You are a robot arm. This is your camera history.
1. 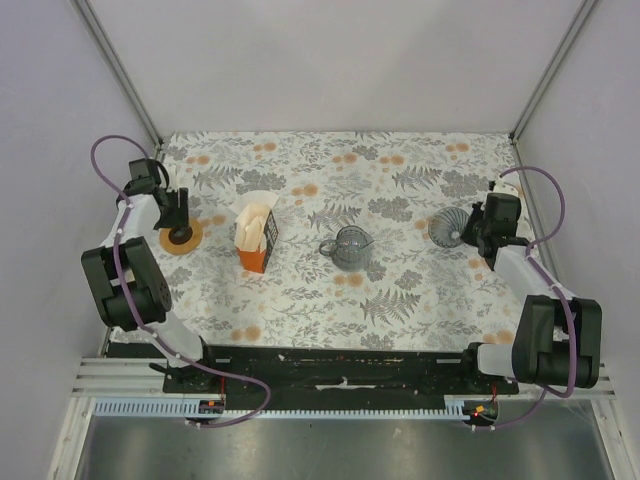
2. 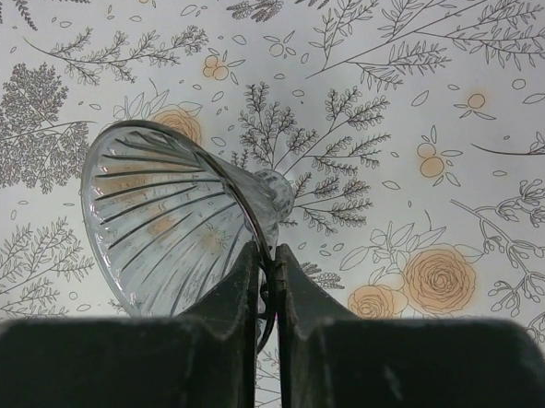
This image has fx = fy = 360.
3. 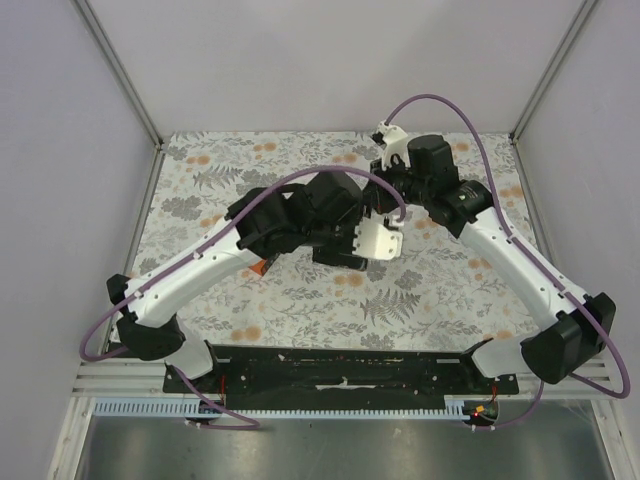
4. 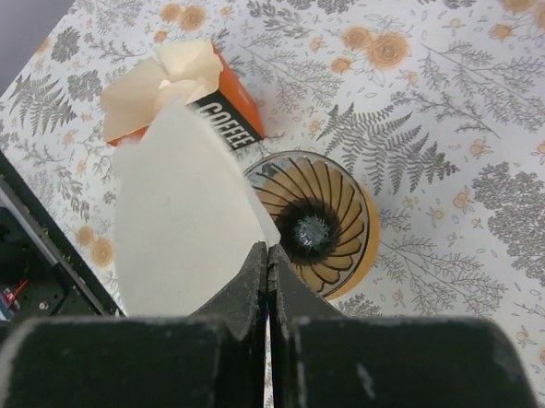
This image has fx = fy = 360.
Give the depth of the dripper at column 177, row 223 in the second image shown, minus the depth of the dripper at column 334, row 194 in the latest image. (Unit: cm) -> -7.2 centimetres
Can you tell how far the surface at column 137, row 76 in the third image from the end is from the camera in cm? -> 23.4 centimetres
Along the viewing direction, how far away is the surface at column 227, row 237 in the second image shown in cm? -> 21.6 centimetres
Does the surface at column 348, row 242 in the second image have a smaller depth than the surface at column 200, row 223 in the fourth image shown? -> Nope
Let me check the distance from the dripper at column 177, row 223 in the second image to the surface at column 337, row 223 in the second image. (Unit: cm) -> 9.4 centimetres
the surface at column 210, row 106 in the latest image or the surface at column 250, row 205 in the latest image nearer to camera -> The surface at column 250, row 205 in the latest image
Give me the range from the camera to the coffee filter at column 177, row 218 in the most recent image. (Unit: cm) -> 17.9 centimetres
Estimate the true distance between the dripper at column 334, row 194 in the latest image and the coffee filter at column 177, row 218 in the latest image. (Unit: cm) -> 14.0 centimetres
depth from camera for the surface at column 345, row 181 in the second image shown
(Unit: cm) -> 21.2 centimetres
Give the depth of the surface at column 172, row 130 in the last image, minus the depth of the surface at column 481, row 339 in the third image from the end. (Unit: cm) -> 14.3 centimetres
